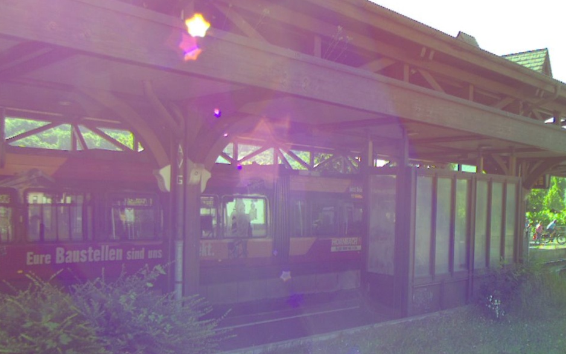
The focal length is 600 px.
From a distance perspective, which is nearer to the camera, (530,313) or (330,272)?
(530,313)

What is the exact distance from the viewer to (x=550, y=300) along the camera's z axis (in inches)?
380

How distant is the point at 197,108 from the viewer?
7.65 metres

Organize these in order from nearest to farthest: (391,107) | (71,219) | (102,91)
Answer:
1. (102,91)
2. (391,107)
3. (71,219)

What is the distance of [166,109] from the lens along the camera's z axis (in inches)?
263

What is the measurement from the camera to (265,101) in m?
7.57

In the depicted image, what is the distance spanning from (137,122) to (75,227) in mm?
10858

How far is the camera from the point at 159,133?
8019 mm

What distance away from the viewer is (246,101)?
23.1 feet

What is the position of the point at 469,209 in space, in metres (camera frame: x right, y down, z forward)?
(3.15, 0.53, 10.23)

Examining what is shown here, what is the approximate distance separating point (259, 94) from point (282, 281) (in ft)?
32.5

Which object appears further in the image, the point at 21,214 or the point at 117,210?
the point at 117,210

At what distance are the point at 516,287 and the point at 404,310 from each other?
5.85 feet

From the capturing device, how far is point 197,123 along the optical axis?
765 centimetres

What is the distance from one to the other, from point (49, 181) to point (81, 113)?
6.75 metres

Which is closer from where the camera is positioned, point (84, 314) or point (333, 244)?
point (84, 314)

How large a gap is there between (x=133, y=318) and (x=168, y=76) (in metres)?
7.59

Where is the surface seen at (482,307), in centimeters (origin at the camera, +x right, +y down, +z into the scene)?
(292, 184, 880)

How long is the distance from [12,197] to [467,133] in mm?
9889

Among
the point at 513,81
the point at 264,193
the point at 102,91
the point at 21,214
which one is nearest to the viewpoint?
the point at 102,91

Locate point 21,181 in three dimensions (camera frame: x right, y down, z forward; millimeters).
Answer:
(-6072, 107, 13708)

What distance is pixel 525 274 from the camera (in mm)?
9045

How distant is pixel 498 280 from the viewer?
891cm
